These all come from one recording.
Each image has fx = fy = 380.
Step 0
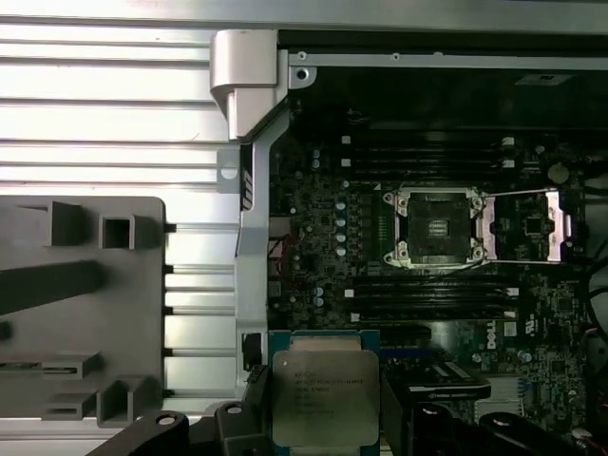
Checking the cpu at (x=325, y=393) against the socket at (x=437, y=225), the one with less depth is the cpu.
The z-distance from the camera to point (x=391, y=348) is 35 cm.
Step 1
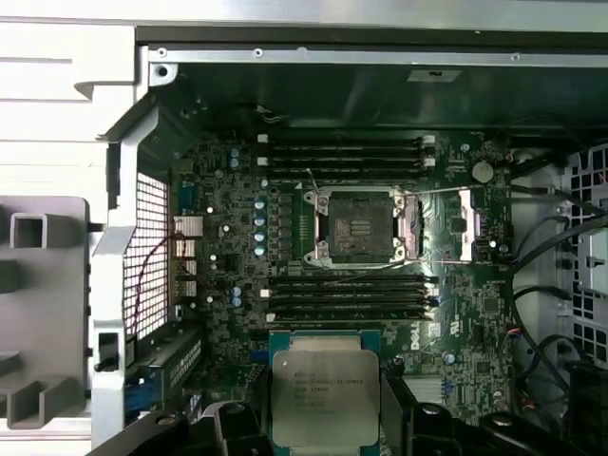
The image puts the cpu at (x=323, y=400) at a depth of 15 cm.
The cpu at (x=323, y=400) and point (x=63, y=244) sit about 30 cm from each other.
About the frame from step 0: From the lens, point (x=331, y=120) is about 32 cm away.
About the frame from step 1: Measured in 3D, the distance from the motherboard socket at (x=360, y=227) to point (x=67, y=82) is 31 cm.
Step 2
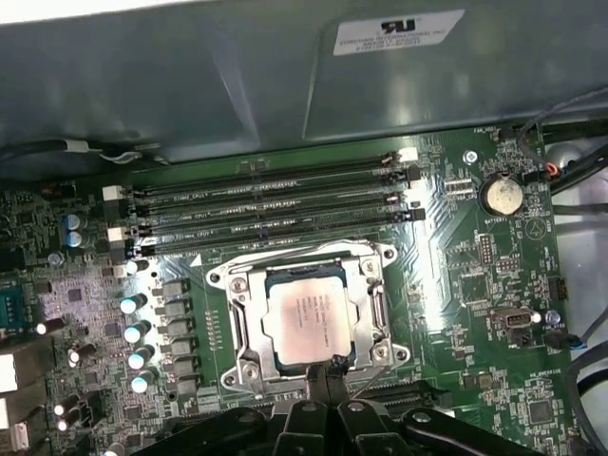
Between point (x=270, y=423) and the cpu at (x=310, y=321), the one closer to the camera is point (x=270, y=423).
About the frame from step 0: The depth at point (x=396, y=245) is 35 cm.
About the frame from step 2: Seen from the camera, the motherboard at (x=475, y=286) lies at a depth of 21 cm.
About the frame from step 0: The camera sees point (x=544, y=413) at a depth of 35 cm.
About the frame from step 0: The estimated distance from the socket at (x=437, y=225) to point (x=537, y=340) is 14 cm.
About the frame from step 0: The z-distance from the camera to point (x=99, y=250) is 35 cm.
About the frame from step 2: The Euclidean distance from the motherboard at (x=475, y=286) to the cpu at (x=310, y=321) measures 9 cm.
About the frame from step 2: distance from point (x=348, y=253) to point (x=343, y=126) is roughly 7 cm
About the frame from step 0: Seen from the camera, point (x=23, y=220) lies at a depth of 35 cm.
